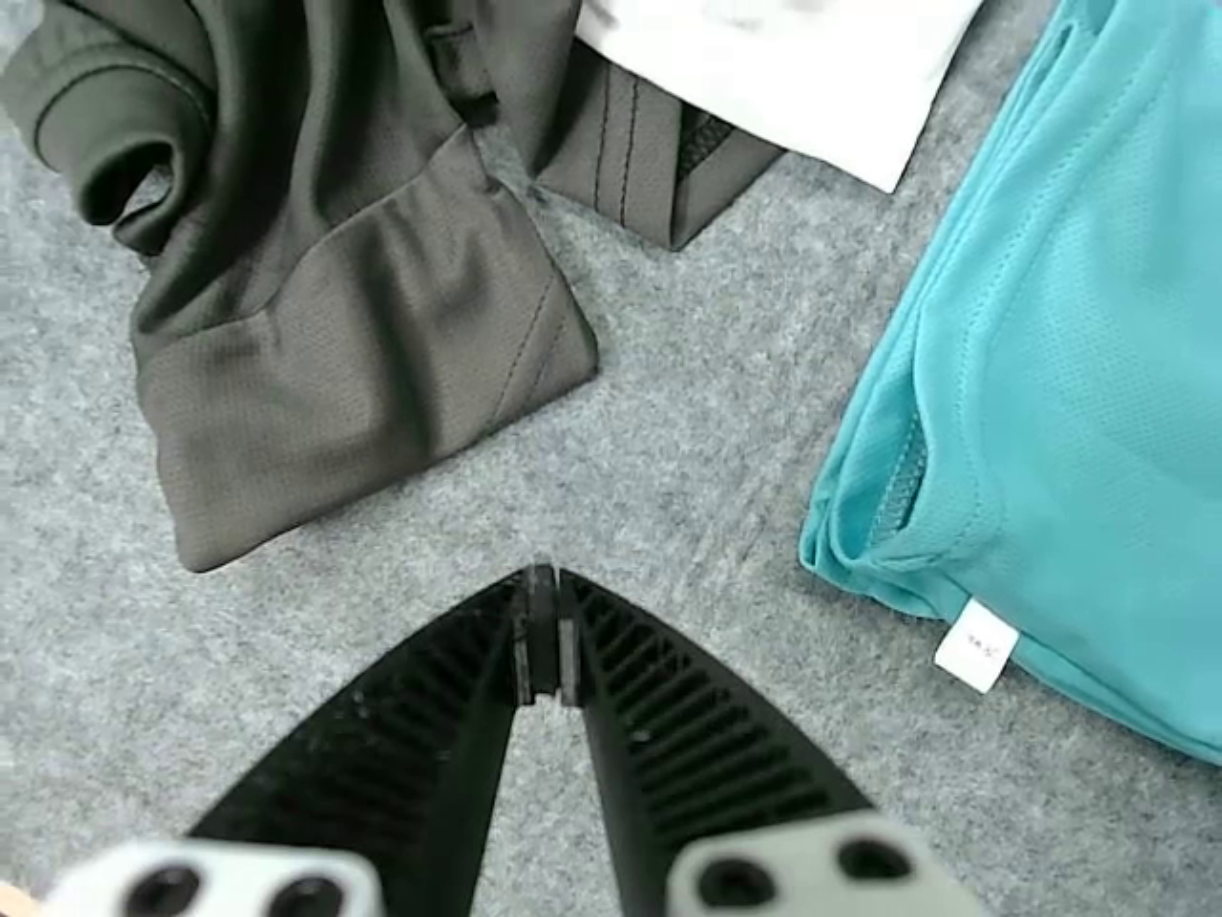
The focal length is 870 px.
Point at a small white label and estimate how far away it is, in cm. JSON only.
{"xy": [974, 648], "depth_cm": 19.0}
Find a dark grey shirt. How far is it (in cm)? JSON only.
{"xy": [327, 325], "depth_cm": 18.0}
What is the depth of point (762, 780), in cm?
8.7
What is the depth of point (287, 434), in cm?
18.1
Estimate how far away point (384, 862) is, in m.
0.078
